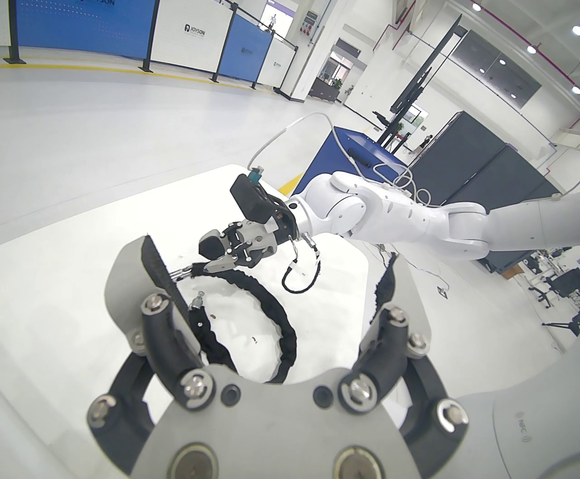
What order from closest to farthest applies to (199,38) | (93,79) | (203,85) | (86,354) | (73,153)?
(86,354)
(73,153)
(93,79)
(199,38)
(203,85)

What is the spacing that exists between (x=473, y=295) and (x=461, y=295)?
0.359 metres

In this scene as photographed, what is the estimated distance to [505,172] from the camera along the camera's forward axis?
284.7 centimetres

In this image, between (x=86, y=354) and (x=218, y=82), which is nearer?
(x=86, y=354)

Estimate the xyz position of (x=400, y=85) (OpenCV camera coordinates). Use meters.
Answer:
(2.859, -3.669, 4.799)

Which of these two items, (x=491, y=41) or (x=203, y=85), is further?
(x=491, y=41)

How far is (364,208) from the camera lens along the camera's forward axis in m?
0.354

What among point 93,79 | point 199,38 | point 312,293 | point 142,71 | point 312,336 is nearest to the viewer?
point 312,336

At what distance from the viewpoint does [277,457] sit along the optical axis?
0.047 meters

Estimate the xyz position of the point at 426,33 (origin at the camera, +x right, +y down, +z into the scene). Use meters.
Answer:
(3.180, -4.453, 4.169)

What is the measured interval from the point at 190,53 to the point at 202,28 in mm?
347

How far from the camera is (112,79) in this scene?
6.747ft

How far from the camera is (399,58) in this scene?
459.4 centimetres

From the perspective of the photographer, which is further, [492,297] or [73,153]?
[492,297]

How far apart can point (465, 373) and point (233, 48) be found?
5.098 meters

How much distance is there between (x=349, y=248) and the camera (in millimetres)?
735

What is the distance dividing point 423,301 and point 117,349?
94.17 inches

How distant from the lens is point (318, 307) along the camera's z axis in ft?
1.606

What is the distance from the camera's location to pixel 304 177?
48.60 inches

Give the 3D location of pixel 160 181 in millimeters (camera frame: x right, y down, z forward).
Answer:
(-790, -415, 1439)

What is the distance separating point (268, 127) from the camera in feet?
10.988

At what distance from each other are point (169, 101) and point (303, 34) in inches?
148.32

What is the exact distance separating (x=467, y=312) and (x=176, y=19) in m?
4.792
